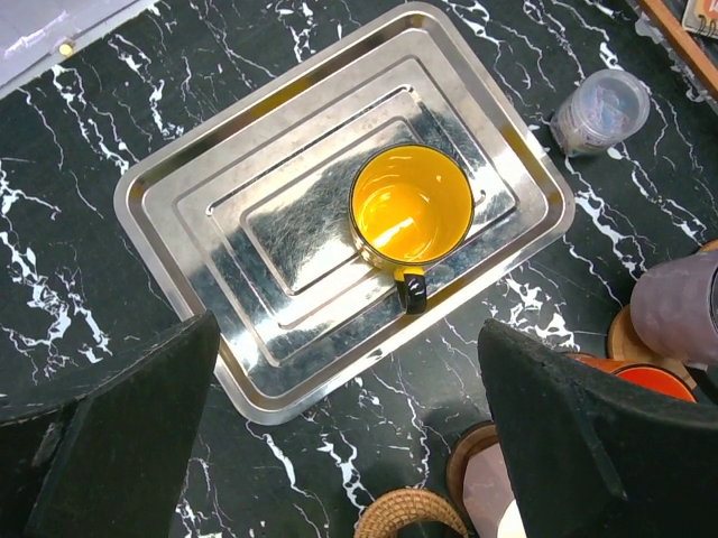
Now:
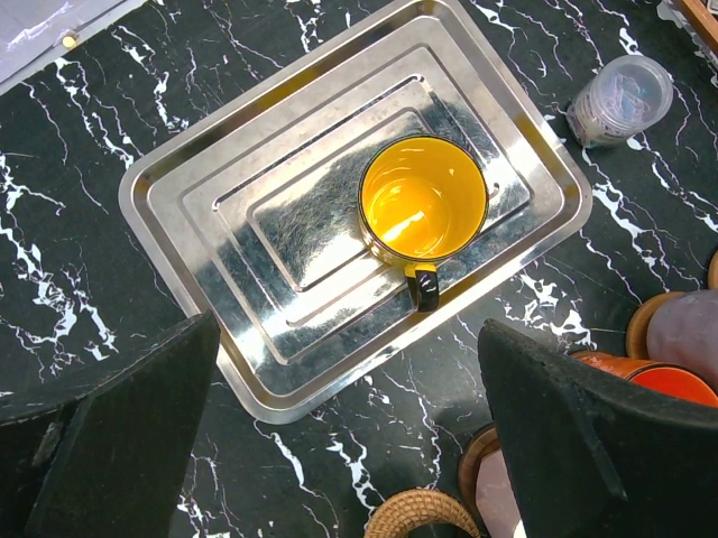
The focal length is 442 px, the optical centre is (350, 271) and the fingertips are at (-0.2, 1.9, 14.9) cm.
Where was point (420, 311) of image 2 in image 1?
[408, 313]
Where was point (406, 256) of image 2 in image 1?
[396, 260]
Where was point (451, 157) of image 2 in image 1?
[438, 165]
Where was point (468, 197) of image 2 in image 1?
[455, 204]
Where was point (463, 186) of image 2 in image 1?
[451, 193]
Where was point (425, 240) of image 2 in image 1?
[414, 245]
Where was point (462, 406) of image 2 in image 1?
[450, 407]
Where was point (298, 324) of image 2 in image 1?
[290, 327]
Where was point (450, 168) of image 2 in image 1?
[437, 175]
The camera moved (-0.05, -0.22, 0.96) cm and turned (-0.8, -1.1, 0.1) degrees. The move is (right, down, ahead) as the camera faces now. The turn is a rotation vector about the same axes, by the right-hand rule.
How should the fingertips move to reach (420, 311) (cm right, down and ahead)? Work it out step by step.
Match in image 1: (408, 313)
Lens distortion: small
Corrected for the turn = (408, 313) rotated by (0.8, 1.1, -0.1) degrees = (417, 307)
Disparity in y = 307 - 311 = -4 px, too small to triangulate
Depth ≈ 31.1 cm
Right of the camera = (x - centre x) * depth / focal length = (420 - 350) * 31.1 / 442 = 4.9 cm
Down from the camera = (y - centre y) * depth / focal length = (311 - 271) * 31.1 / 442 = 2.8 cm
From the fingertips = (right, down, depth) - fingertips = (4.9, 2.8, 31.1) - (-0.2, 1.9, 14.9) = (5.1, 0.9, 16.2) cm
Would the fingertips close on that exact spot? no
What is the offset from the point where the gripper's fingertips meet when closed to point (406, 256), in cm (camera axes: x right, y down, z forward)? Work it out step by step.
Match in image 1: (396, 260)
Lens distortion: small
Corrected for the turn = (396, 260) rotated by (0.8, 1.1, -0.1) degrees = (405, 254)
Disparity in y = 254 - 256 = -2 px, too small to triangulate
Depth ≈ 29.4 cm
Right of the camera = (x - centre x) * depth / focal length = (406 - 350) * 29.4 / 442 = 3.7 cm
Down from the camera = (y - centre y) * depth / focal length = (256 - 271) * 29.4 / 442 = -1.0 cm
From the fingertips = (right, down, depth) - fingertips = (3.7, -1.0, 29.4) - (-0.2, 1.9, 14.9) = (3.9, -2.9, 14.5) cm
Would the fingertips close on that exact spot? no
